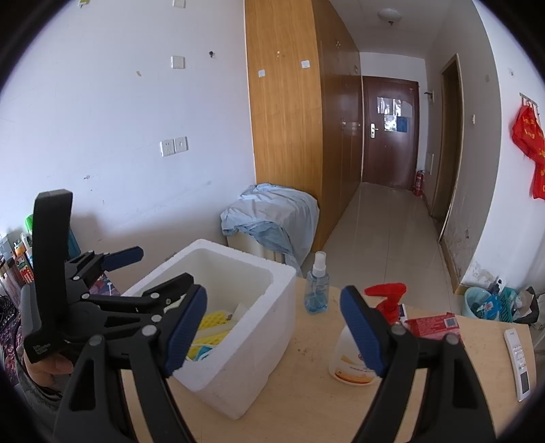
(1) Find the true width of the small spray bottle. Report lengths in millimeters. Answer in a sentence.
Solution: I'd say 40 millimetres.
(2) Find the depth of the foam box. Report lengths in millimeters. Answer in a sentence.
Solution: It's about 154 millimetres away.
(3) what is distance of the small spray bottle to the camera
Report lengths in millimeters. Tell me briefly.
Solution: Approximately 350 millimetres.
